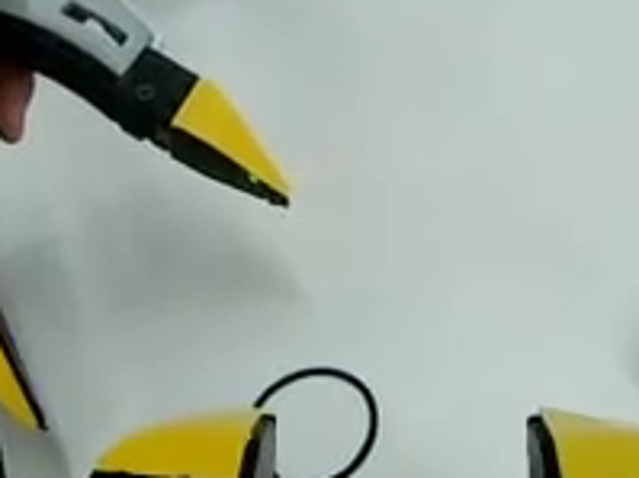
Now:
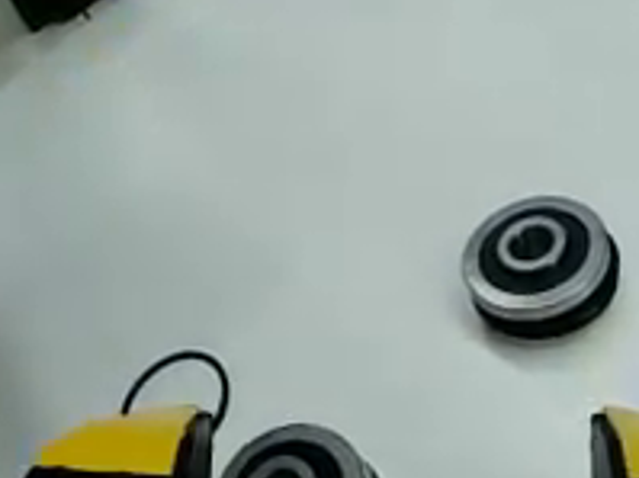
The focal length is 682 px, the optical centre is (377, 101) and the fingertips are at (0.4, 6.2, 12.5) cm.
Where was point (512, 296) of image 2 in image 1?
out of view
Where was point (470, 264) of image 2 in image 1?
out of view
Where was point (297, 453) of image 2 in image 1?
out of view
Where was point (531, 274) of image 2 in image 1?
out of view
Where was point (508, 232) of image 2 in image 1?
out of view
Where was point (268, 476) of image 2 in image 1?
out of view
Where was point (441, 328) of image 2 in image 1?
[622, 387]
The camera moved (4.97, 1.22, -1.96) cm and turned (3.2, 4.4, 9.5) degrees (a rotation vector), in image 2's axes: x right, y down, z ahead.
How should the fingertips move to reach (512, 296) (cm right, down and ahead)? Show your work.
Same point in image 1: out of view, so can't triangulate
Depth ~ 17.0 cm
Right of the camera ~ 3.5 cm
Down from the camera ~ 5.1 cm
From the fingertips = (right, down, depth) - fingertips = (3.5, 5.1, 17.0) - (0.4, 6.2, 12.5) = (3.1, -1.1, 4.5) cm
Between the fingers? no
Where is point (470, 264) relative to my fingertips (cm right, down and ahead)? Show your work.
Same point in image 1: out of view, so can't triangulate
Depth ~ 18.5 cm
Right of the camera ~ 2.6 cm
Down from the camera ~ 4.6 cm
From the fingertips = (right, down, depth) - fingertips = (2.6, 4.6, 18.5) - (0.4, 6.2, 12.5) = (2.2, -1.6, 6.0) cm
Between the fingers? no
